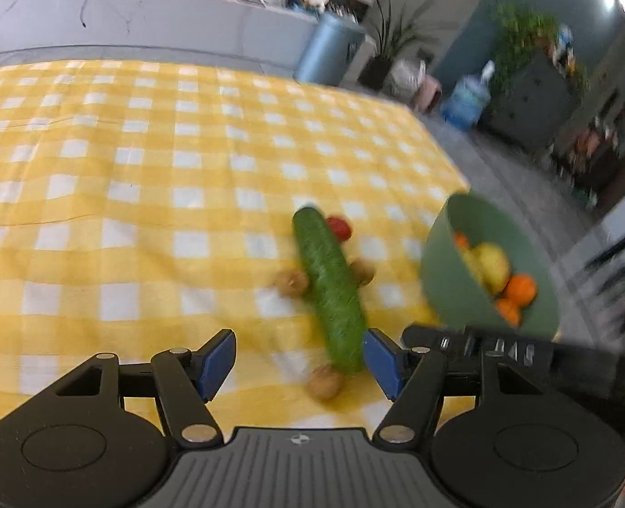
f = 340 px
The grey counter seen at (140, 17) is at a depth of 1.069 m.
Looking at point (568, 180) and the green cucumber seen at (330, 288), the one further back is point (568, 180).
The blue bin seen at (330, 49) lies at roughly 1.346 m from the camera.
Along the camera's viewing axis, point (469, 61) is 2.054 m out.
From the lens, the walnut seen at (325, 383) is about 0.216 m away.
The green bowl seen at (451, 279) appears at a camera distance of 0.282 m.
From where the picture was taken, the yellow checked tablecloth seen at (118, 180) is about 0.264 m away.
